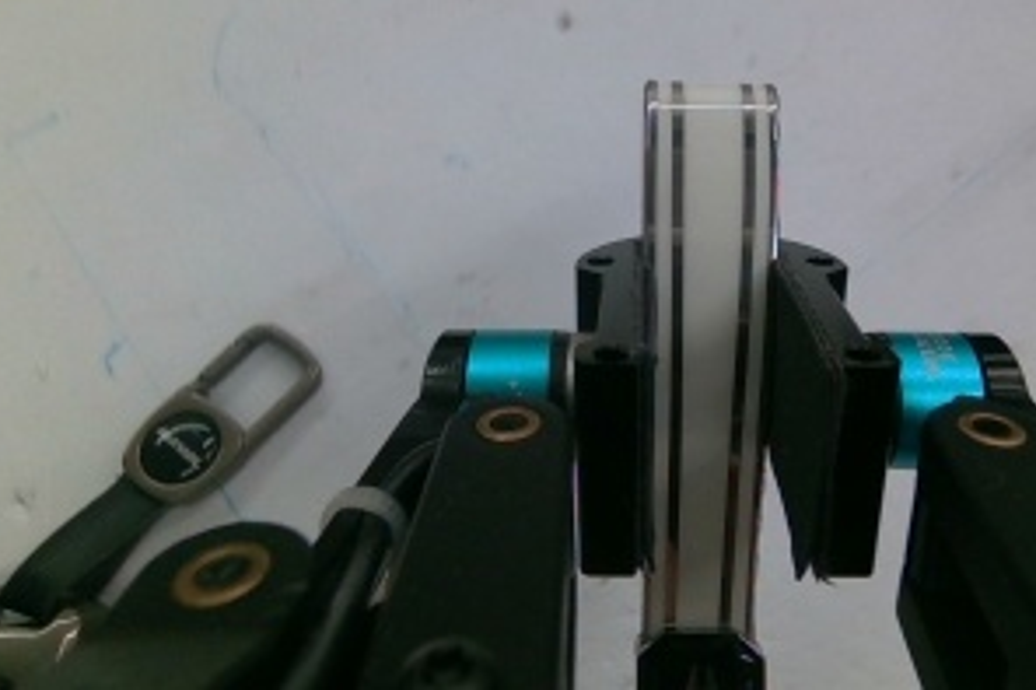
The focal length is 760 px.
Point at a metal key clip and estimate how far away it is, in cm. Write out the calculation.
Pixel: (190, 450)
Opposite edges: (189, 381), (251, 448)
Apparent span = sqrt((251 - 189)^2 + (448 - 381)^2) = 91 px
Physical span ≈ 2.1 cm
Distance = focal length * physical span / apparent span = 760 * 2.1 / 91 = 17.5 cm
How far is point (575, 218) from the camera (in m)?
0.206
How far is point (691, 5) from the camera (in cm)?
24.2
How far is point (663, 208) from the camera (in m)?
0.091
